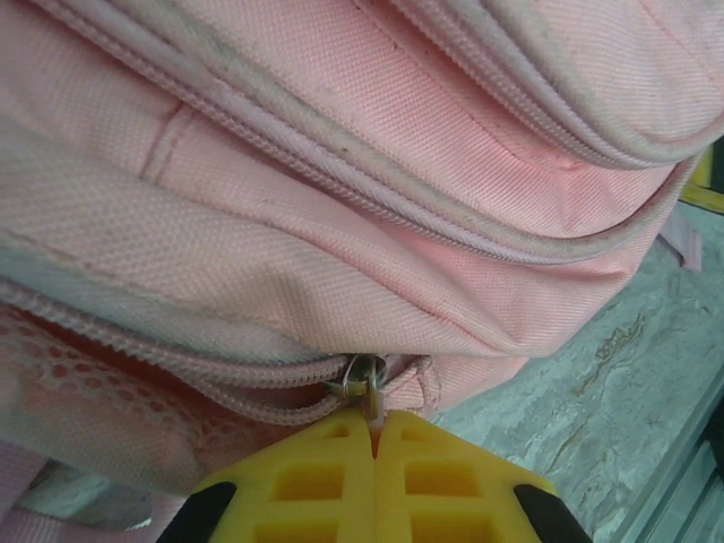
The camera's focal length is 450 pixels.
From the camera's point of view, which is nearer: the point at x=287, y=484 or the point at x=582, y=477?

the point at x=287, y=484

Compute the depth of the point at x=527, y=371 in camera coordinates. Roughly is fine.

203 mm

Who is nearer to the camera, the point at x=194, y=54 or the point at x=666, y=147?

the point at x=194, y=54

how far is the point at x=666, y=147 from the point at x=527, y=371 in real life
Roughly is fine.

126 mm

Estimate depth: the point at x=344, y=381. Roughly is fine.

83 mm

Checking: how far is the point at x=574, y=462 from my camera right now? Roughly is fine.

217 mm

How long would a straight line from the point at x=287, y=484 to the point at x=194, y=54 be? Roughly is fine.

64 mm

